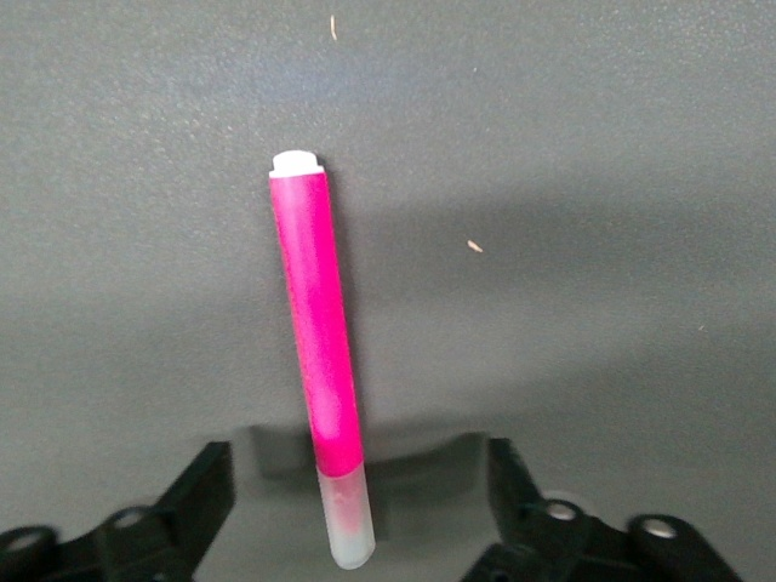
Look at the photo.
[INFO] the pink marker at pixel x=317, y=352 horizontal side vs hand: left
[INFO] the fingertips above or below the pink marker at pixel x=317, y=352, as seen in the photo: below
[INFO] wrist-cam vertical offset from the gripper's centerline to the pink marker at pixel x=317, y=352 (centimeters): 4.7 up
